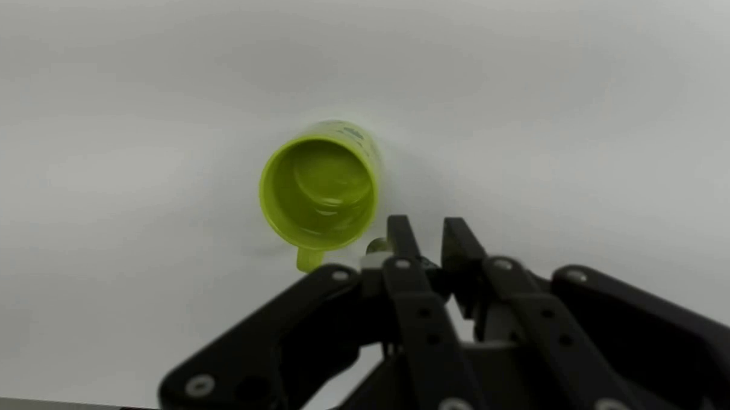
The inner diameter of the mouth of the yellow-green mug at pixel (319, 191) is 3 in.
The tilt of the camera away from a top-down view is 19 degrees.
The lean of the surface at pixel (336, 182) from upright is 88 degrees.
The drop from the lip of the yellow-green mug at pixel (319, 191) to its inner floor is 4 in.
